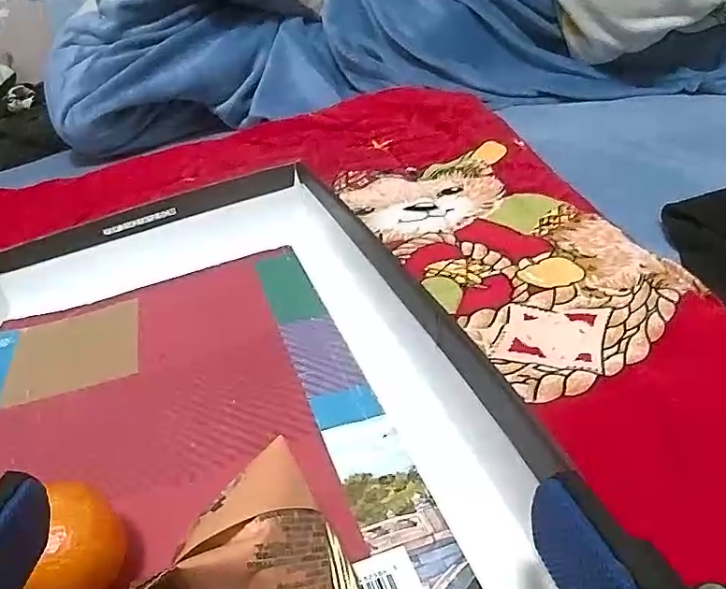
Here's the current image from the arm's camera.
Depth to the folded brown paper packet seen at 269,553, please. Measure in centimetres. Roughly is fine. approx. 11 cm
Find which of the spot at pixel 294,219 and the spot at pixel 319,55 lies farther from the camera. the spot at pixel 319,55
Distance of the spot at pixel 612,496 from the lens (centimetres)? Roughly is fine. approx. 16 cm
